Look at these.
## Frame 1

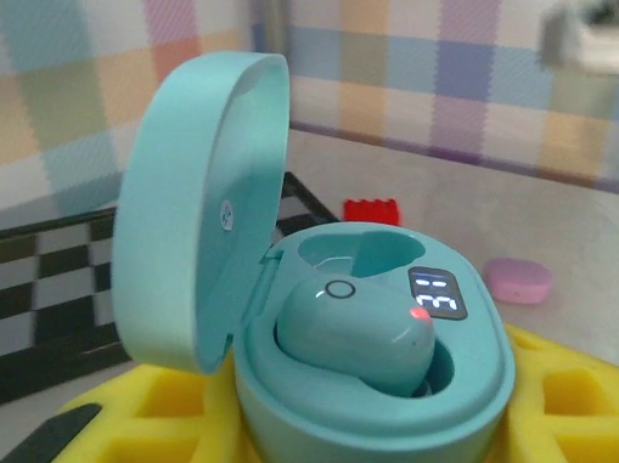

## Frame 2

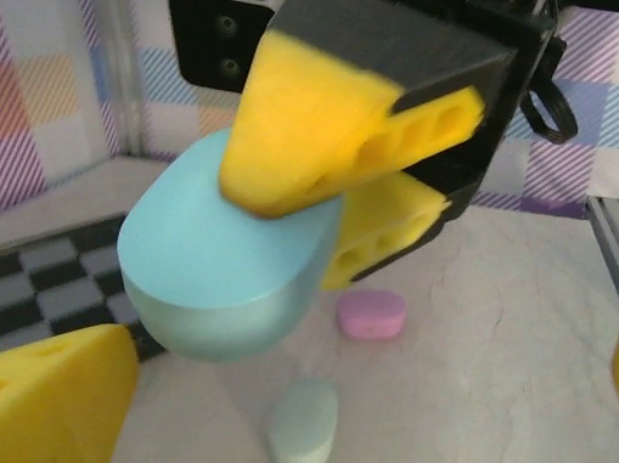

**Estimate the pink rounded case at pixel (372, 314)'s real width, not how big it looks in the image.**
Approx. 5.9 centimeters

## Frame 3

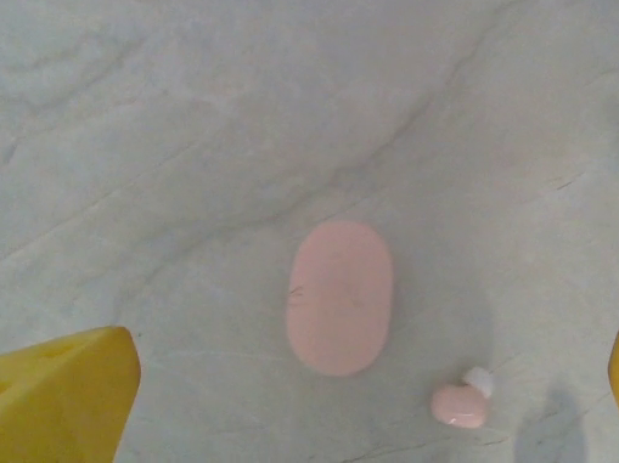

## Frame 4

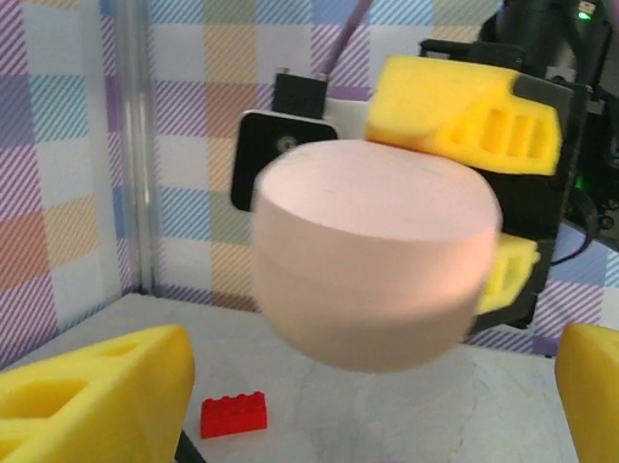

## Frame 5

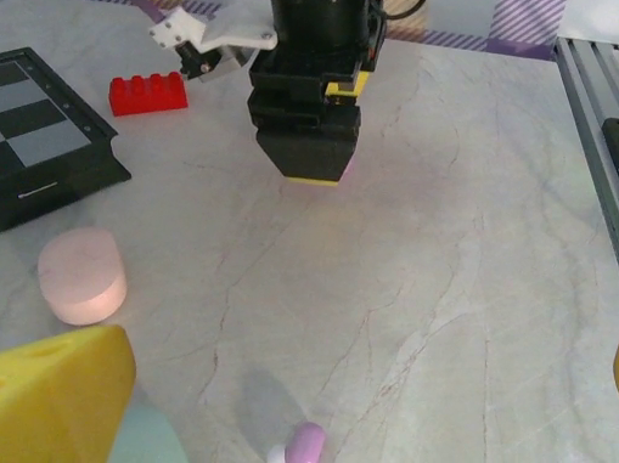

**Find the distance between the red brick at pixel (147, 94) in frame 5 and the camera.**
Approx. 42.6 centimeters

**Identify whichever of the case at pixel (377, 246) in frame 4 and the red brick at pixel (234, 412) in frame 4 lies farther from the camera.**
The red brick

